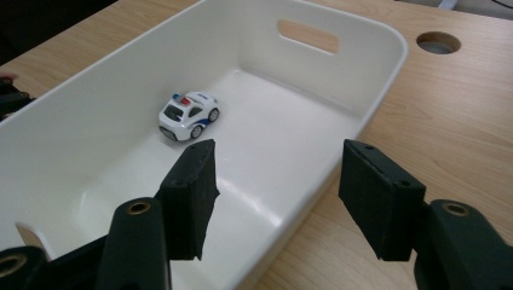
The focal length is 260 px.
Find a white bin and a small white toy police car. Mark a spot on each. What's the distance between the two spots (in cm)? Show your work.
White bin: pixel (87, 154), depth ≈ 23.8 cm
Small white toy police car: pixel (189, 111), depth ≈ 25.7 cm
Gap across the image ≈ 9.7 cm
Depth gap = 25.7 − 23.8 = 1.9 cm
Distance = √(gap across the image² + depth gap²) = √(9.7² + 1.9²) = 9.9 cm
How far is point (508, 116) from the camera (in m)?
0.252
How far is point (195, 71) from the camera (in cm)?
29.2
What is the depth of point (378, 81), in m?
0.225
